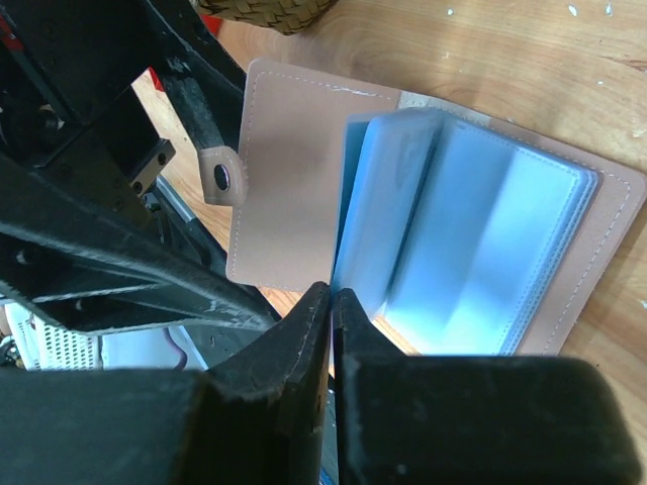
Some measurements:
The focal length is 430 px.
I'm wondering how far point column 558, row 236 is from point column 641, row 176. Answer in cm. 2.9 cm
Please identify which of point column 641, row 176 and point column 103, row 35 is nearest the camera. point column 641, row 176
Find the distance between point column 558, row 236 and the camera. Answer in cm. 13.7 cm
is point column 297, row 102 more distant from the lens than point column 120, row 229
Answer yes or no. yes
